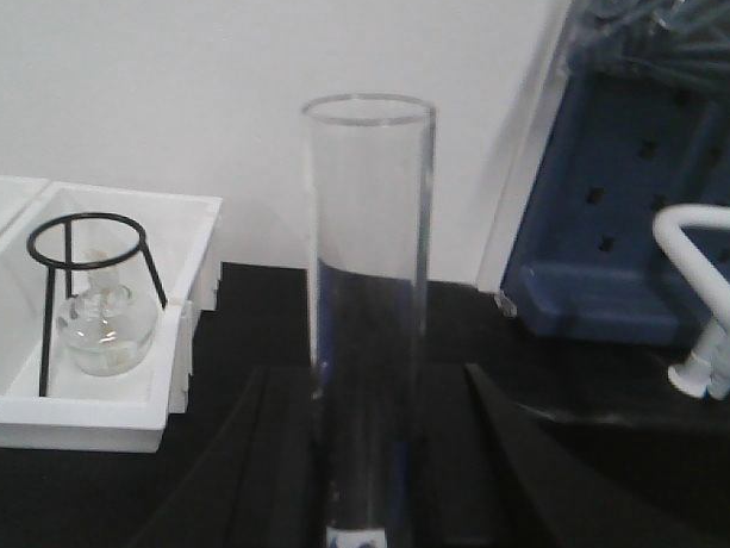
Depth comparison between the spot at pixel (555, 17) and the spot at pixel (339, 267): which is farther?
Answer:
The spot at pixel (555, 17)
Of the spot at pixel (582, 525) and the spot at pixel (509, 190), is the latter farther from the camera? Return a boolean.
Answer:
True
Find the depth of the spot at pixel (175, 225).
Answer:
Approximately 56.4 cm
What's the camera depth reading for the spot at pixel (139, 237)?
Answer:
Approximately 45.4 cm
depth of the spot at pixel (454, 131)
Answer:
Approximately 59.5 cm
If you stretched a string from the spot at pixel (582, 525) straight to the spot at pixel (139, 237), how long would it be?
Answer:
Approximately 43.8 cm
